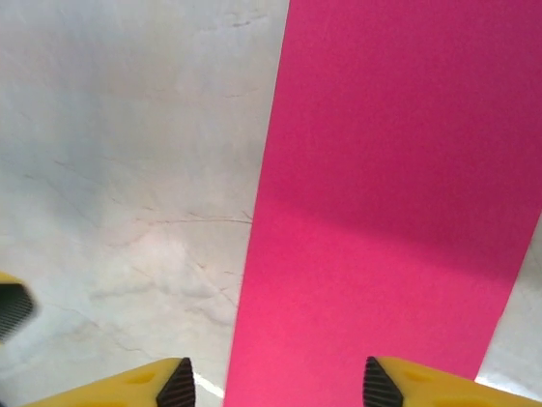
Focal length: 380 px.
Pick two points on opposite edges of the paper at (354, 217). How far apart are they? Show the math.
Real size ≈ 9.7 cm
Endpoints: (257, 201), (526, 247)
Apparent size = √((526 - 257)² + (247 - 201)²) = 273 px
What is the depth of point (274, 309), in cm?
16.7
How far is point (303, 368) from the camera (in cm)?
16.4
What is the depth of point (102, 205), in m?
0.22
